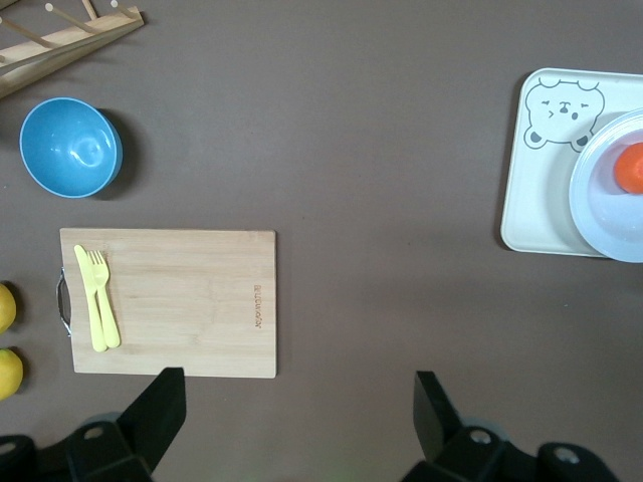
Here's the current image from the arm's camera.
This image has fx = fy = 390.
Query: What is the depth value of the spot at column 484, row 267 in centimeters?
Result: 60.9 centimeters
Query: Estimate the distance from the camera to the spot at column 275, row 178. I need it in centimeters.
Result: 58.8 centimeters
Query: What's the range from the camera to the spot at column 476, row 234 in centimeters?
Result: 60.1 centimeters
